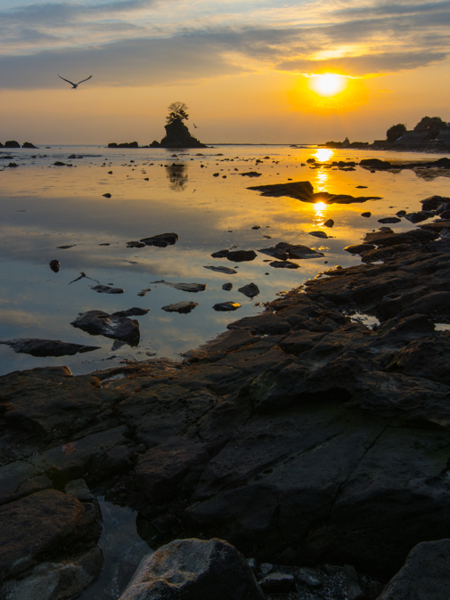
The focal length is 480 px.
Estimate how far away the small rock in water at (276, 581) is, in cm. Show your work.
Edges: (258, 583), (293, 583)
True span ~ 23.7 cm
Span in pixels = 293 - 258 = 35 px
Depth = focal length * true span / span in pixels = 480 * 23.7 / 35 = 325.0 cm
